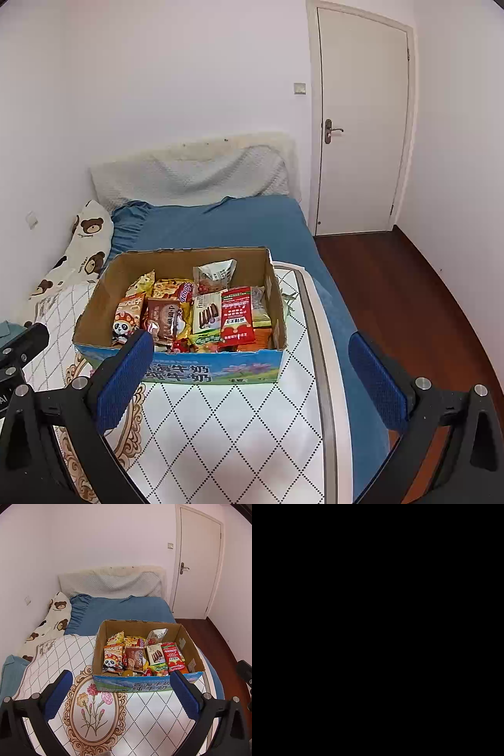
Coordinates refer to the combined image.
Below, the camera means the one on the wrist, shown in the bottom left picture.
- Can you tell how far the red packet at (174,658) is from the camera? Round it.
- About 40 cm.
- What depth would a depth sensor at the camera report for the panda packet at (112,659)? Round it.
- About 40 cm.
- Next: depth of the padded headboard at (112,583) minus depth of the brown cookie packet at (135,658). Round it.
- About 115 cm.
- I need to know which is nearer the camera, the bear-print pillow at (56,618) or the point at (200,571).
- The bear-print pillow at (56,618).
